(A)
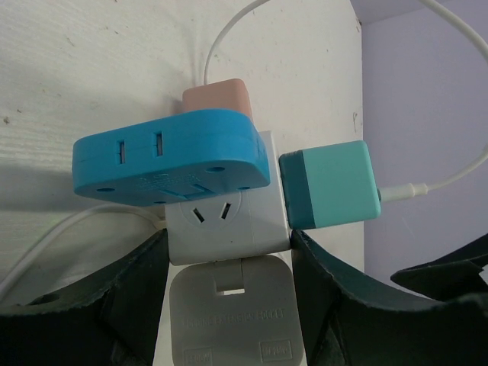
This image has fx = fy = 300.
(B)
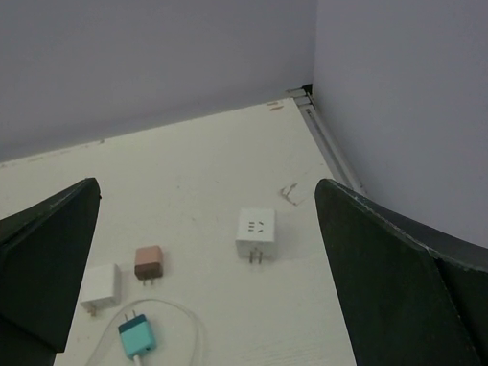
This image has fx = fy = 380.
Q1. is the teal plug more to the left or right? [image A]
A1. right

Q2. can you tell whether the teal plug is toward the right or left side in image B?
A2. left

